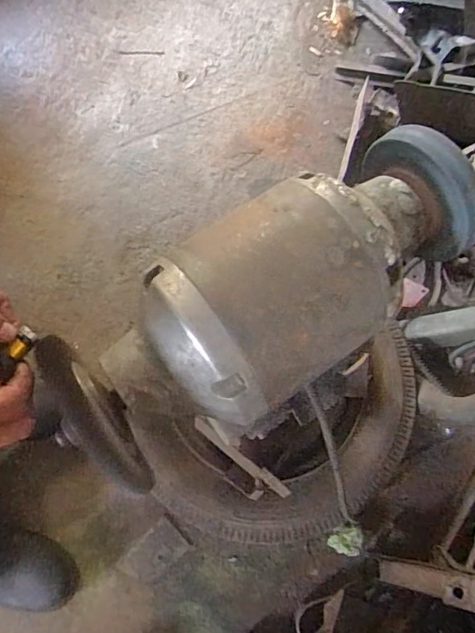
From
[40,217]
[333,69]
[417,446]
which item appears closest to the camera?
[417,446]

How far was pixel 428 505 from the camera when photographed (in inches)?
35.01

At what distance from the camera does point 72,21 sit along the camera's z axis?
48.79 inches

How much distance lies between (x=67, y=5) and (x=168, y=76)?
34.5cm

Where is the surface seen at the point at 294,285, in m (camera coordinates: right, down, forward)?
(0.042, -0.022, 0.361)

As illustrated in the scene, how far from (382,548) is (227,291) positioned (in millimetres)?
708

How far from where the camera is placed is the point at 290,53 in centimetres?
121.8

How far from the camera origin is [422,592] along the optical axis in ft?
2.53

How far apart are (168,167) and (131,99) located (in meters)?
0.21

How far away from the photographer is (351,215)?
37.9cm

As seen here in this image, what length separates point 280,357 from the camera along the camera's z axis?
36.6 cm

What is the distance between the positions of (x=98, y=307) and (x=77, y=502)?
1.229 feet

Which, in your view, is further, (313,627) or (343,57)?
(343,57)

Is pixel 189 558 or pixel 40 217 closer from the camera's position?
pixel 189 558

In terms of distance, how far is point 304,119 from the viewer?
3.783 feet

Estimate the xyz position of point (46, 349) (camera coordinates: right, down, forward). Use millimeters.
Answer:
(-150, 26, 390)

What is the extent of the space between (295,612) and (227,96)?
1.08 m

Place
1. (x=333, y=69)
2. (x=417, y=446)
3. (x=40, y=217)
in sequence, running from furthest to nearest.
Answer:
(x=333, y=69)
(x=40, y=217)
(x=417, y=446)

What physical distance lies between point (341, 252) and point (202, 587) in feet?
2.38

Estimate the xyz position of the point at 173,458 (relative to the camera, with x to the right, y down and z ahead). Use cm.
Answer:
(-10.4, 23.0, 80.6)

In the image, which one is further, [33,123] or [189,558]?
[33,123]

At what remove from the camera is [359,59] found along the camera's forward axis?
1.19m

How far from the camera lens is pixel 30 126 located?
1144 mm
